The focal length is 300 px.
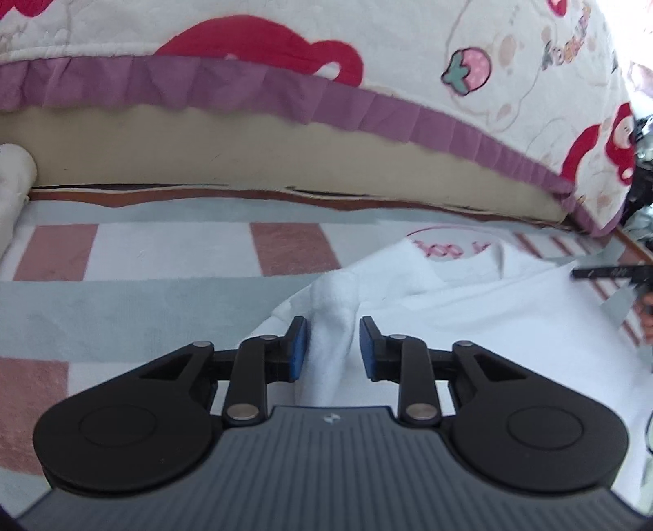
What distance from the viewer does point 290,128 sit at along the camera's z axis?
282 millimetres

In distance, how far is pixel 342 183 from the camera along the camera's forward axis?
1.168ft

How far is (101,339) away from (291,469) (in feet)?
0.557

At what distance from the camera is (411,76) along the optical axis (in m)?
0.284

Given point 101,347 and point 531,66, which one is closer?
point 101,347

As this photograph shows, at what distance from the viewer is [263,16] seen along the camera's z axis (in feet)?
0.632

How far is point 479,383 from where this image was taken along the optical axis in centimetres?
6.9

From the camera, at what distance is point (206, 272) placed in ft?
0.699

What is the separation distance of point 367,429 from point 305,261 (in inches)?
8.02

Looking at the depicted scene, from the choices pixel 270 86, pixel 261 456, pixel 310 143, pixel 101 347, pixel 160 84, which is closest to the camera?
pixel 261 456

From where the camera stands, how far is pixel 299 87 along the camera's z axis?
254mm

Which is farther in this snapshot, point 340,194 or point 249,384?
point 340,194

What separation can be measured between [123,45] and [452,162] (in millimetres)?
421

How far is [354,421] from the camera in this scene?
0.059m

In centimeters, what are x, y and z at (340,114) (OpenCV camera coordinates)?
(0.9, -15.0, 29.0)

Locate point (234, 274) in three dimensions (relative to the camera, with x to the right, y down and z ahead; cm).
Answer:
(-7.3, 1.1, 22.0)

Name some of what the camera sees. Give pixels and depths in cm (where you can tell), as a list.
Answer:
- quilt (408, 41): 25.2 cm
- checked blanket (163, 298): 18.4 cm
- white garment (449, 311)

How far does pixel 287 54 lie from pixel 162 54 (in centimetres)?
11.2
